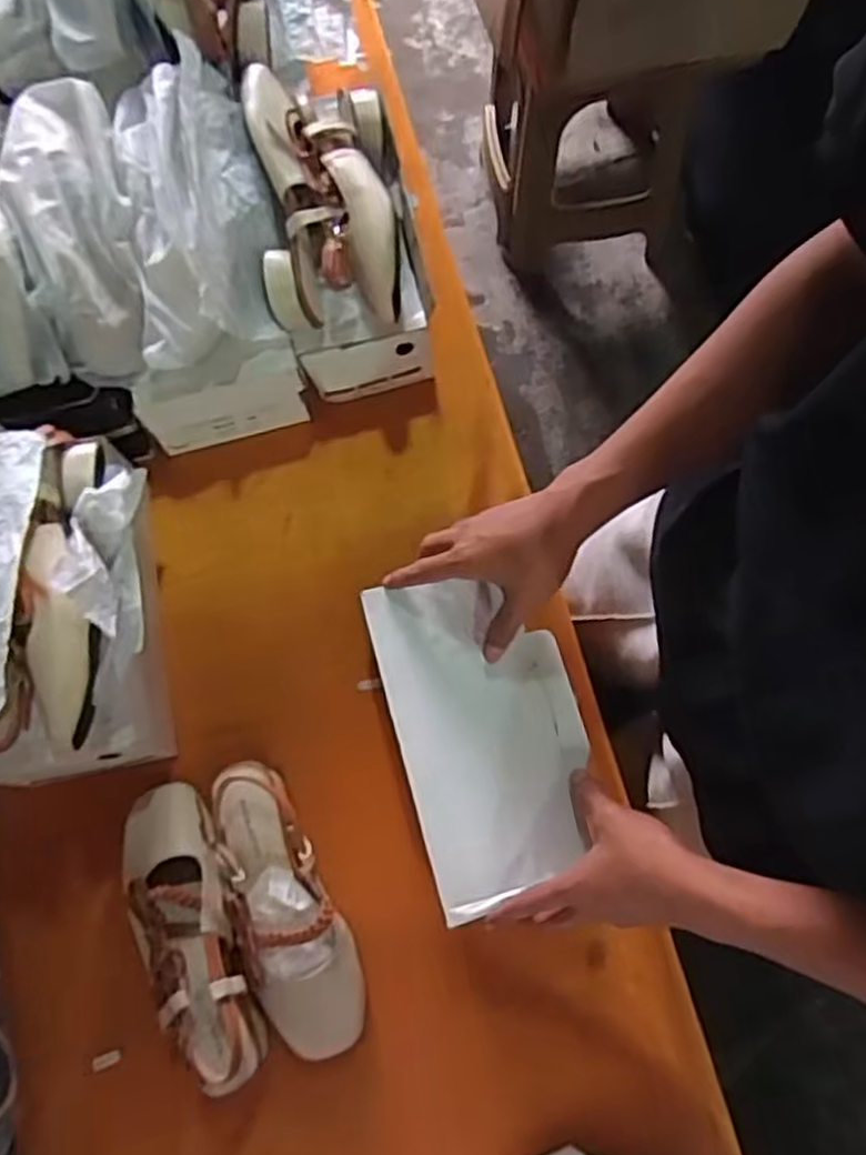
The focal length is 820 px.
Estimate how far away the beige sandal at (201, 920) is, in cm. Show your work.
Endpoints: (150, 790), (229, 1095)
Real size ~ 24.5 cm
Size in the image = sqrt((229 - 150)**2 + (1095 - 790)**2) = 315 px
Depth = focal length * real size / size in the image = 820 * 24.5 / 315 = 63.8 cm
